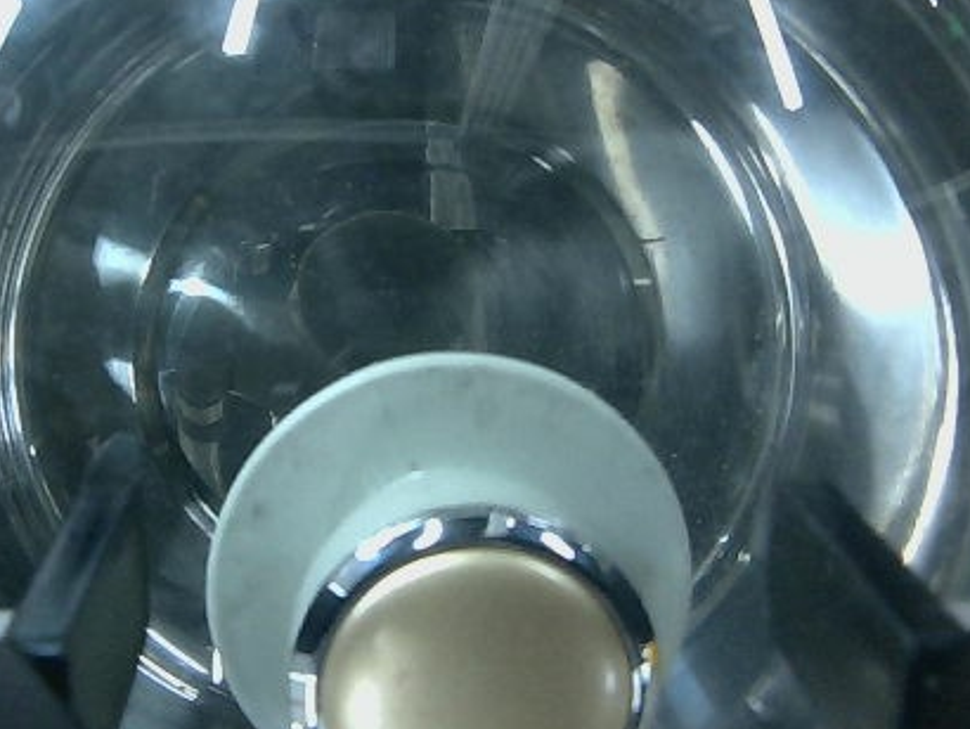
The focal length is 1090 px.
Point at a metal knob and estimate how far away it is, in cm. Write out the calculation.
Location: (479, 666)
Edges: (315, 685), (639, 685)
Span in the image = 639 − 315 = 324 px
Actual span ≈ 3.7 cm
Distance from the camera = focal length × actual span ÷ span in the image = 1090 × 3.7 ÷ 324 = 12.4 cm
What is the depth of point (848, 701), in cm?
12.3
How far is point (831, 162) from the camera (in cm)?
19.3
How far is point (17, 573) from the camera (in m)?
0.20
